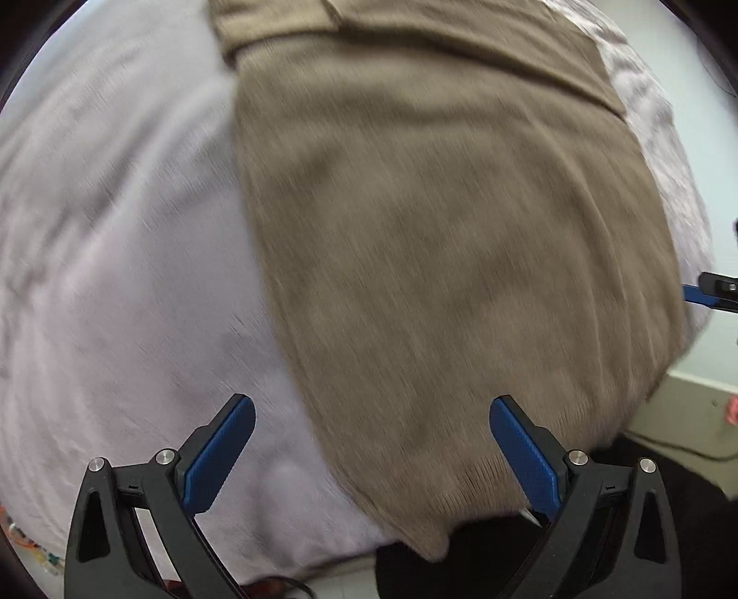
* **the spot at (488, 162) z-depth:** 14.4 centimeters
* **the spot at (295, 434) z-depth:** 14.4 centimeters
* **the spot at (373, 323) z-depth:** 14.2 centimeters
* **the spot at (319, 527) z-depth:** 15.3 centimeters
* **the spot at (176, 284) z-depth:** 12.5 centimeters
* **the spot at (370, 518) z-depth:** 15.6 centimeters
